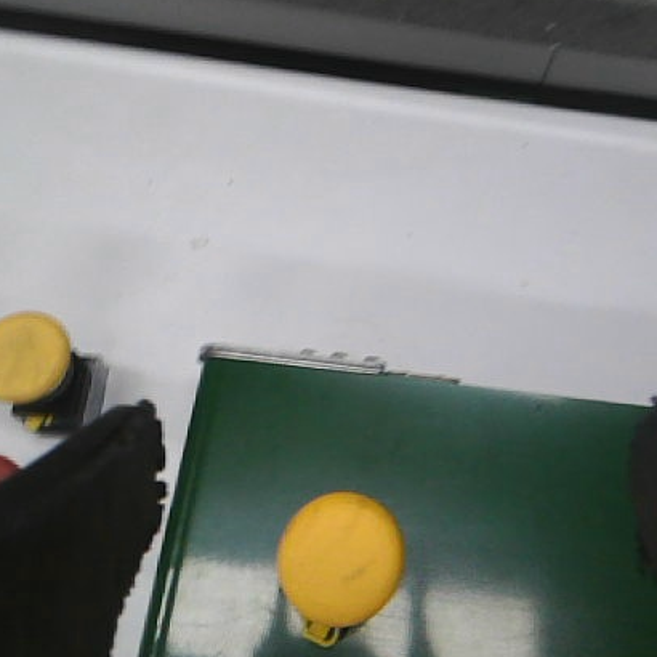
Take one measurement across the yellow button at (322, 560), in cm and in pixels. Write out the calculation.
Real size: about 3.9 cm
Edge pixels: (278, 560), (403, 560)
Apparent size = 403 - 278 = 125 px
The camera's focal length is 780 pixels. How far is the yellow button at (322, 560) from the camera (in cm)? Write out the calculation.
Distance from the camera = focal length * real size / apparent size = 780 * 3.9 / 125 = 24.3 cm
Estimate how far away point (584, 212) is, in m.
0.453
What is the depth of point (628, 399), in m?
0.408
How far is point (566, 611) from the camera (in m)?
0.305
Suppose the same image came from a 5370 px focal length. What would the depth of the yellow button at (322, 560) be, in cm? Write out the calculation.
Distance from the camera = focal length * real size / apparent size = 5370 * 3.9 / 125 = 167.5 cm
